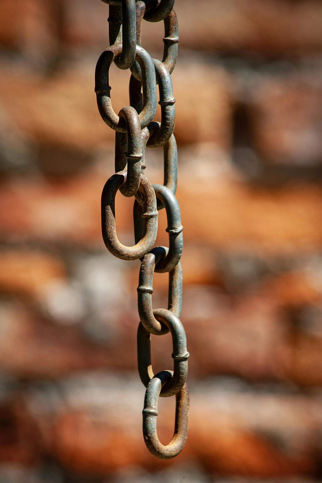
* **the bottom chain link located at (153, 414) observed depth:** 13.5 inches
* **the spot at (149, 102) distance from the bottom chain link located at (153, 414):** 5.5 inches
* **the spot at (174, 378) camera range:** 14.1 inches
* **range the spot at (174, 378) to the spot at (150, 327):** 1.1 inches
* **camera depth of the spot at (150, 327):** 14.0 inches
